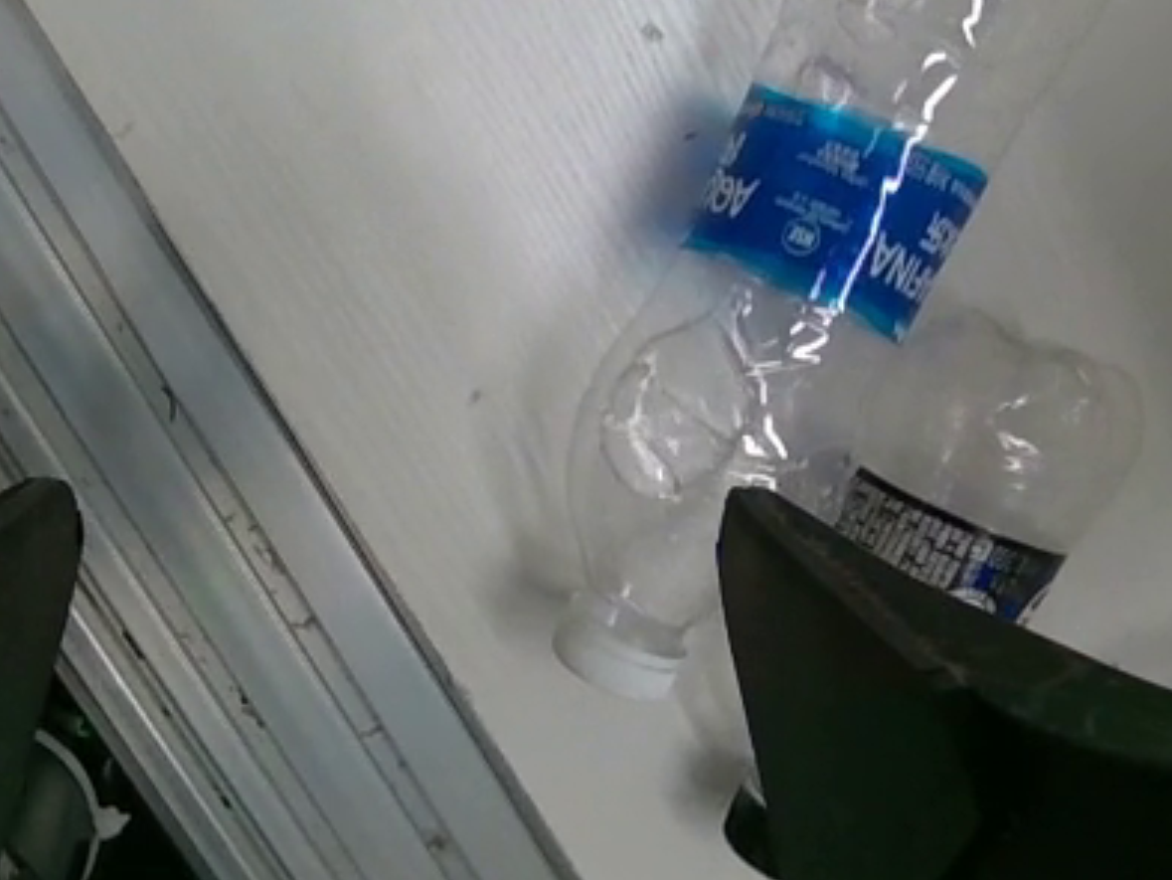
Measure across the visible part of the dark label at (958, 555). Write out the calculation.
Physical size ≈ 5.0 cm
Endpoints: (845, 507), (1045, 593)
Apparent size = √((1045 - 845)² + (593 - 507)²) = 218 px
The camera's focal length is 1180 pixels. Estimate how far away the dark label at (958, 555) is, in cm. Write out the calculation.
Depth = focal length · physical size / apparent size = 1180 · 5.0 / 218 = 27.1 cm
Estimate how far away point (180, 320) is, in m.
0.316
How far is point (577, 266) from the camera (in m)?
0.309
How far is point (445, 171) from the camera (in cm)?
30.2
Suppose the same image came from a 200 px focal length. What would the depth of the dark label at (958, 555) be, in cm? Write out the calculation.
Depth = focal length · physical size / apparent size = 200 · 5.0 / 218 = 4.6 cm
